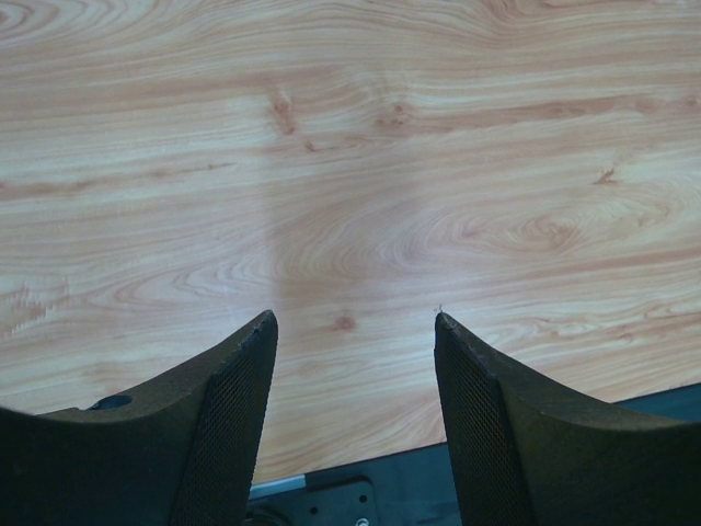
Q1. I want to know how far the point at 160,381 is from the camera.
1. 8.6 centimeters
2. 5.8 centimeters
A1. 1.

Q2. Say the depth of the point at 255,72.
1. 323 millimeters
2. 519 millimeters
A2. 1.

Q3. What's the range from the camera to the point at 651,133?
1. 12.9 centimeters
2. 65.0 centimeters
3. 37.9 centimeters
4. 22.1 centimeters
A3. 3.

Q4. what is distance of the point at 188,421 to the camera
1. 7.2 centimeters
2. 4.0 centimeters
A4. 1.

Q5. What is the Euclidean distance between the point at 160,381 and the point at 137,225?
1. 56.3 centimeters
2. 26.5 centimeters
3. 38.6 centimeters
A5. 2.

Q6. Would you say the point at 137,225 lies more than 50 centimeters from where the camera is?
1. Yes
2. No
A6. 2.

